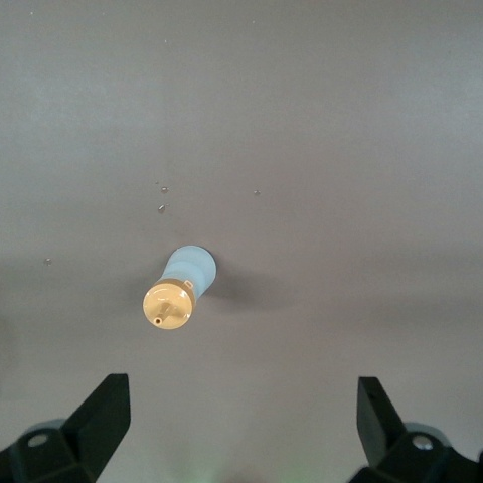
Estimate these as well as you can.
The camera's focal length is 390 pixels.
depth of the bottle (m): 0.479
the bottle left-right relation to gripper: left
